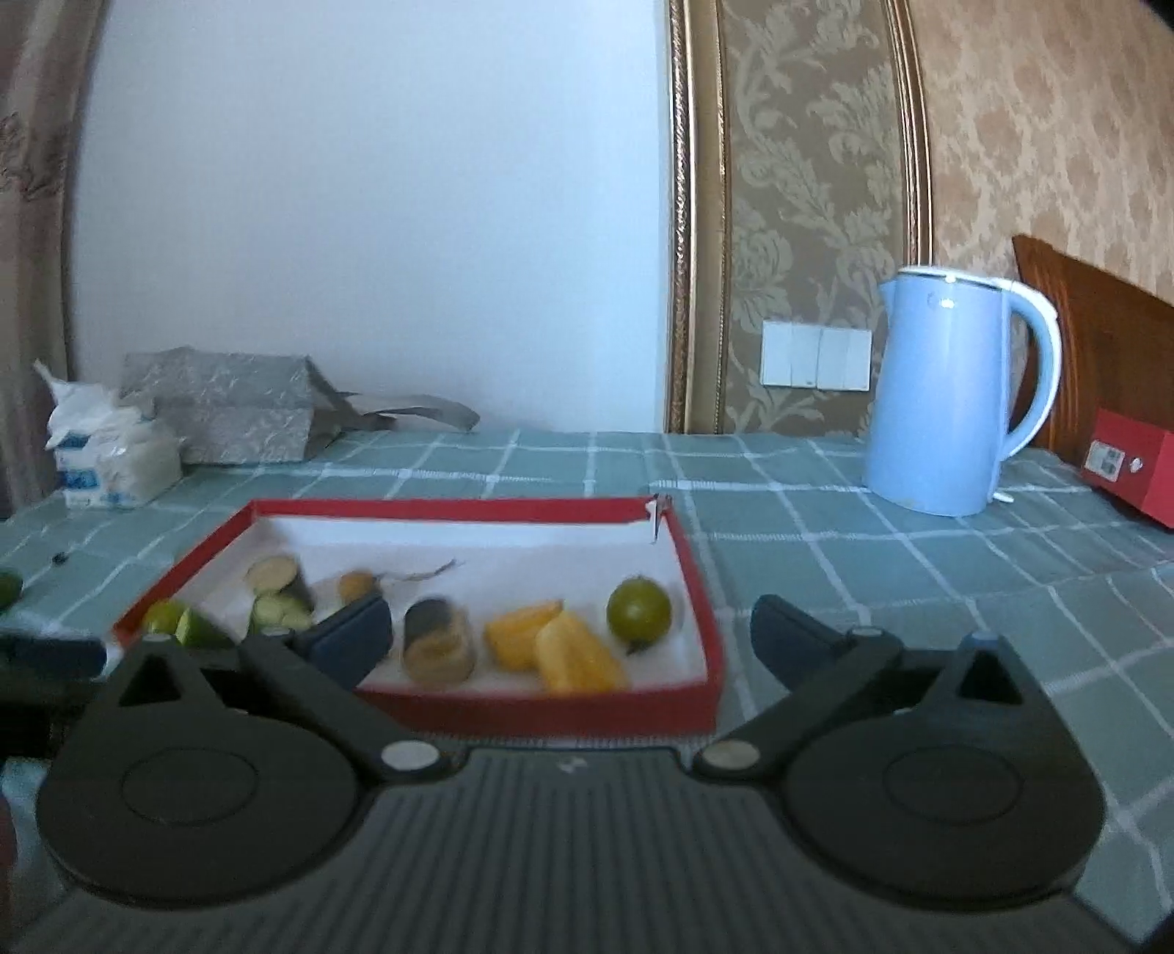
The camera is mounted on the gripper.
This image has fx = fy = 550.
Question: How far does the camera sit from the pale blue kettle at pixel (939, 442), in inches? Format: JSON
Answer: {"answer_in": 16.9}

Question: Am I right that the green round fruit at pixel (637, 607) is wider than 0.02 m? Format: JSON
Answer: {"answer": true}

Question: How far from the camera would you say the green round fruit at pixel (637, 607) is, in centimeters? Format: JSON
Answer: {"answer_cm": 27.0}

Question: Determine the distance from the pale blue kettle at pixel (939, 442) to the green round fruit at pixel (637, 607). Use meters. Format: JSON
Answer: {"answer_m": 0.363}

